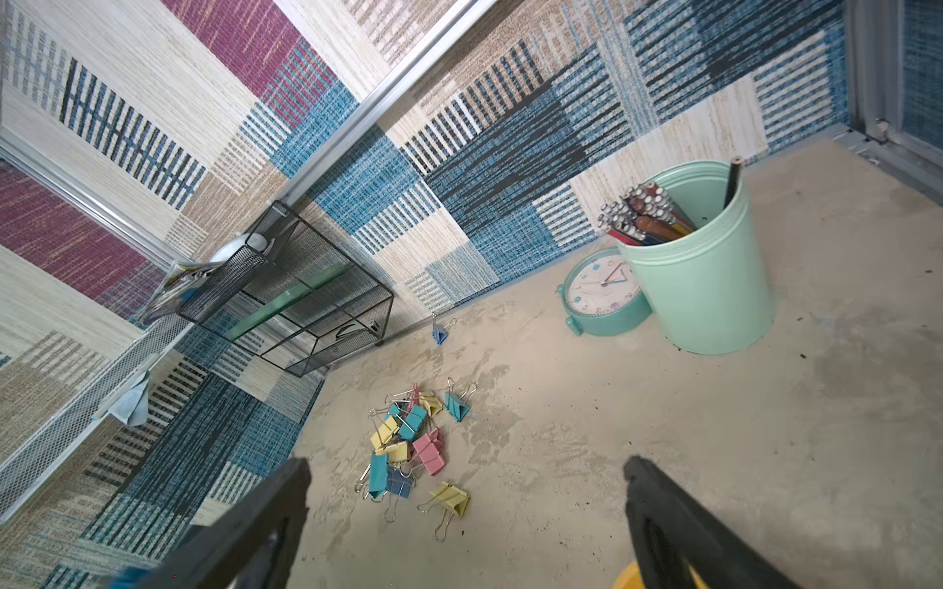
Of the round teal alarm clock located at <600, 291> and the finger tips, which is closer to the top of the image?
The round teal alarm clock located at <600, 291>
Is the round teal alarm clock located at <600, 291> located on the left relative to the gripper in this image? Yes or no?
No
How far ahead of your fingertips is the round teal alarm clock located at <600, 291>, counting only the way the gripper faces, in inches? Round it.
Around 14 inches
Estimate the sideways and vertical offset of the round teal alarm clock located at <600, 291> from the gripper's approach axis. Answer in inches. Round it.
7 inches to the right, then 5 inches down
